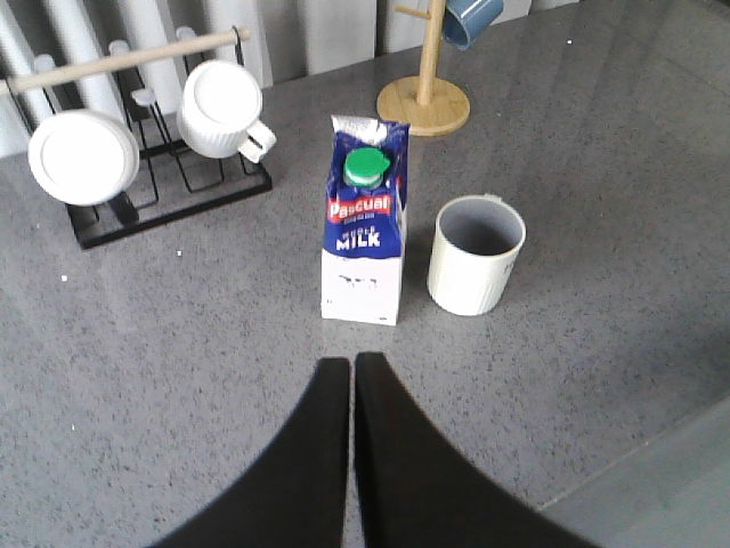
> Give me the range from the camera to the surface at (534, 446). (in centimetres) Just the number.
48.3
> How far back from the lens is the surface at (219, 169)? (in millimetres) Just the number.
700
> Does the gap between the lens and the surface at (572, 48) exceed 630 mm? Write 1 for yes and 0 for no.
1
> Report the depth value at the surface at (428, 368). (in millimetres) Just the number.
530
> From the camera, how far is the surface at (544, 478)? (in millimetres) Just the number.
464
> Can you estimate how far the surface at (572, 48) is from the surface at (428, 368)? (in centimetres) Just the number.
63.4
